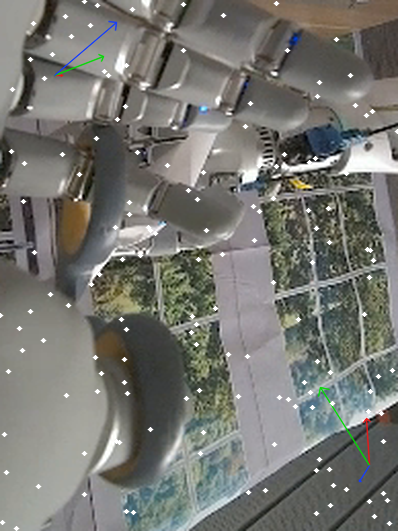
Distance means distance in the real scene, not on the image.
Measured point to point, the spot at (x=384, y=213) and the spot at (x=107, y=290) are 30.8 in apart.
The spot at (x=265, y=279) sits 38.0 in from the camera.
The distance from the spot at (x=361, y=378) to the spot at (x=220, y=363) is 16.3 in.
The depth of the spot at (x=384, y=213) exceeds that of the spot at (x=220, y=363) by 14.0 in.
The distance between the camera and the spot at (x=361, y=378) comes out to 46.0 in.
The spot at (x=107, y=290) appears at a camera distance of 29.3 in.
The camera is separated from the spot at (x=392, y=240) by 50.0 in.
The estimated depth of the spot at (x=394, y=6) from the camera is 30.3 in.
